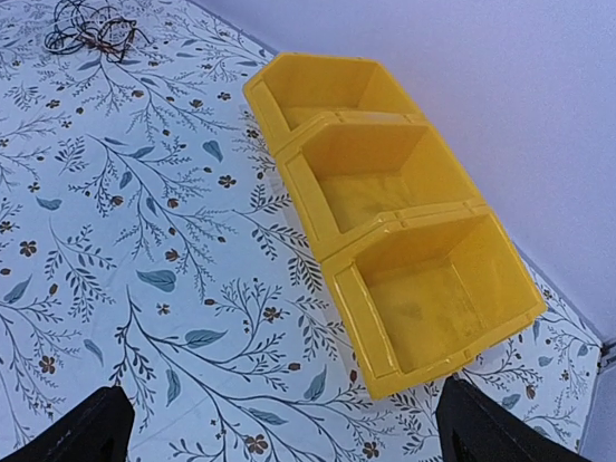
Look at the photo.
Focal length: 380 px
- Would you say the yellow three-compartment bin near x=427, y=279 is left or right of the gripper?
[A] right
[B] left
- [A] right
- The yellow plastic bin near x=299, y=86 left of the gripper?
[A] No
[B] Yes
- [A] No
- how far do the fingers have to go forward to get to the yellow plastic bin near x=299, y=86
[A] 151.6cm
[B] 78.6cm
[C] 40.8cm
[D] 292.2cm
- [C] 40.8cm
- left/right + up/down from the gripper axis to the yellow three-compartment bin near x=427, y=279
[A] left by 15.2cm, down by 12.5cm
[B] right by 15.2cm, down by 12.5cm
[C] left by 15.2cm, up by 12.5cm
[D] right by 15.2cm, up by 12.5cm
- [B] right by 15.2cm, down by 12.5cm
